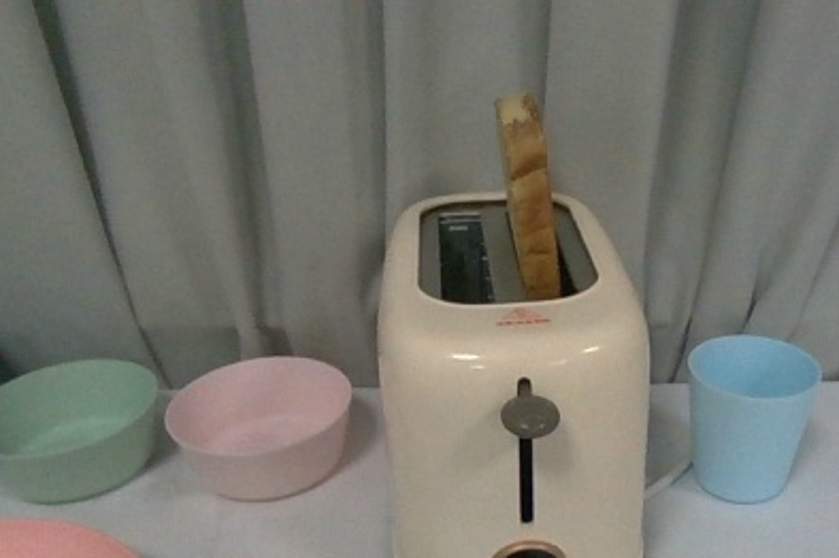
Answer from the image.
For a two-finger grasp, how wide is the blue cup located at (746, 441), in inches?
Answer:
around 2.5 in
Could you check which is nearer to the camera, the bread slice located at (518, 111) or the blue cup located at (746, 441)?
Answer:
the bread slice
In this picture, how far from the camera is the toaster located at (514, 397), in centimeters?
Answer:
around 36.4 cm
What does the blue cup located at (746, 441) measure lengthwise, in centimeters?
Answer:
around 10.2 cm
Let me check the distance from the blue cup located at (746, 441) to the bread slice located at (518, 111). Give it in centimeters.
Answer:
around 22.6 cm
